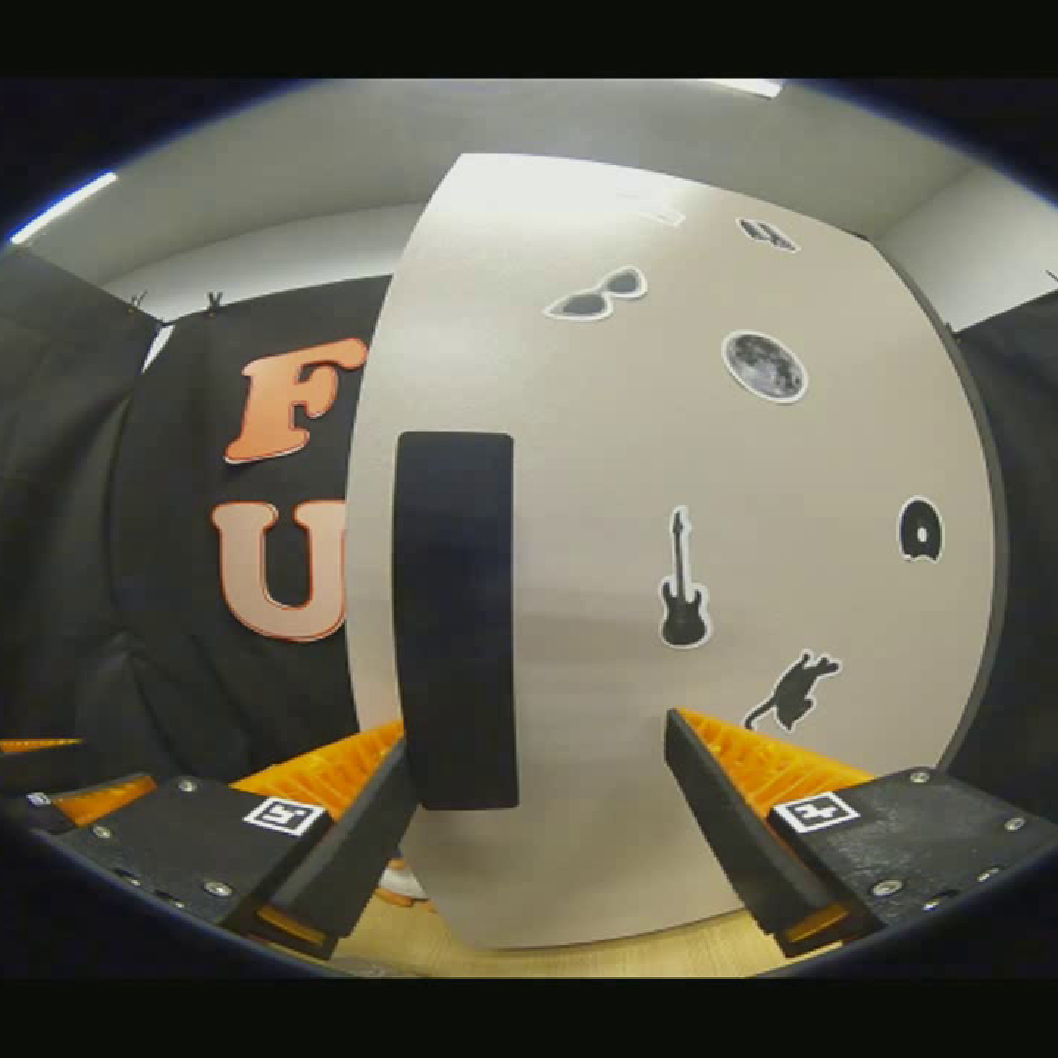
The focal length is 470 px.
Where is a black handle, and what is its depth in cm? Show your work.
Location: (454, 617)
Opposite edges: (393, 622), (512, 620)
Size in pixels = sqrt((512 - 393)^2 + (622 - 620)^2) = 119 px
Physical size: about 3.2 cm
Distance from the camera = focal length * physical size / size in pixels = 470 * 3.2 / 119 = 12.6 cm
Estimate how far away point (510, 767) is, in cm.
12.0
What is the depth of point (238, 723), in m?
0.661
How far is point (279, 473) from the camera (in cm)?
71.2
